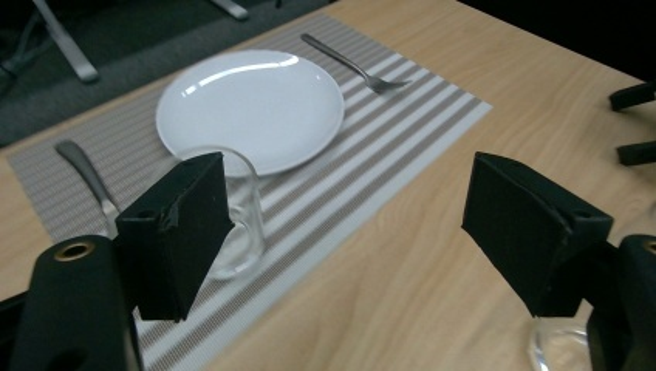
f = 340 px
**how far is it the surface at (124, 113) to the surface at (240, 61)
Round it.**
15cm

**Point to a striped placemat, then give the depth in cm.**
(403, 132), 38cm

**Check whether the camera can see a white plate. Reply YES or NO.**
YES

